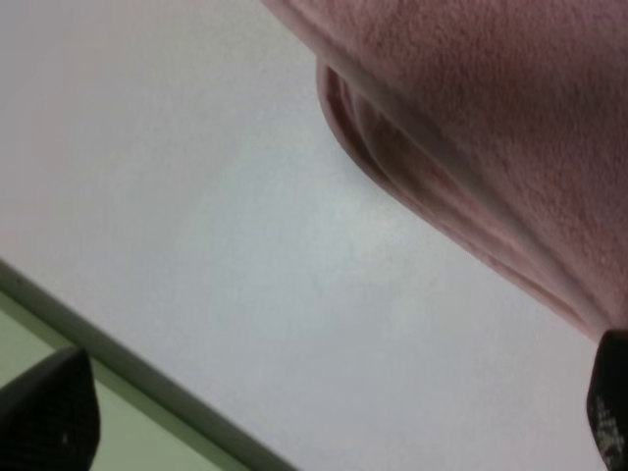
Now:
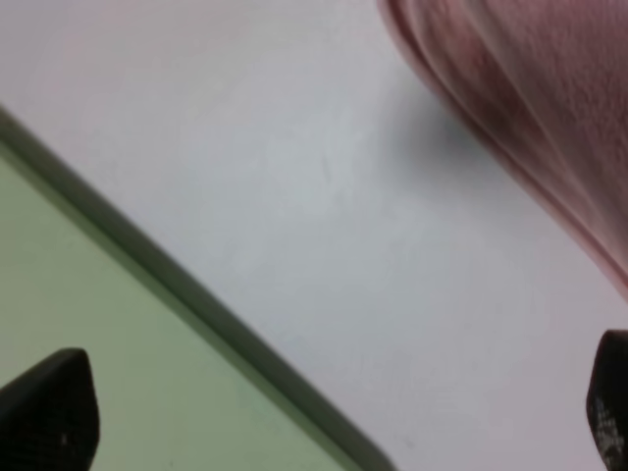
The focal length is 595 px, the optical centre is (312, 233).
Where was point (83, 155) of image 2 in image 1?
[83, 296]
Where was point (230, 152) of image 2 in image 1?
[217, 274]
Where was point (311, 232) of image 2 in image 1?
[309, 340]
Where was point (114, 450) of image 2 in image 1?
out of view
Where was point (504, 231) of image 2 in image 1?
[498, 315]
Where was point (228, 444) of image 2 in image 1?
out of view
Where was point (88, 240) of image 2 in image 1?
[100, 377]
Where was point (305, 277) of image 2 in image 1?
[313, 385]
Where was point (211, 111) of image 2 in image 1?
[193, 238]
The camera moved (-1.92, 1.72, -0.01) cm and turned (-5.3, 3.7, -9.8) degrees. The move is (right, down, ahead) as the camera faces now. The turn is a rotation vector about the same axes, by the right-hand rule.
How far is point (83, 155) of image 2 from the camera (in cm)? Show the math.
In image 1: (83, 296)
Lens distortion: small
Corrected for the turn = (83, 296) rotated by (5.3, -3.7, 9.8) degrees = (36, 198)
Shift in x = 36 − 83 = -47 px
Pixels from centre = 36 − 312 = -276 px
Depth = (focal length × move right − pixels from centre × move ahead) ÷ shift = (595 × (-1.92) − (-276) × (-0.01)) ÷ (-47) = (-1142.4 − 2.76) ÷ (-47) = -1145.16 ÷ (-47) = 24.4 cm
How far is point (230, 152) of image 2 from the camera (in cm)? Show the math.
In image 1: (217, 274)
Lens distortion: small
Corrected for the turn = (217, 274) rotated by (5.3, -3.7, 9.8) degrees = (176, 199)
Shift in x = 176 − 230 = -54 px
Pixels from centre = 176 − 312 = -136 px
Depth = (focal length × move right − pixels from centre × move ahead) ÷ shift = (595 × (-1.92) − (-136) × (-0.01)) ÷ (-54) = (-1142.4 − 1.36) ÷ (-54) = -1143.76 ÷ (-54) = 21.2 cm
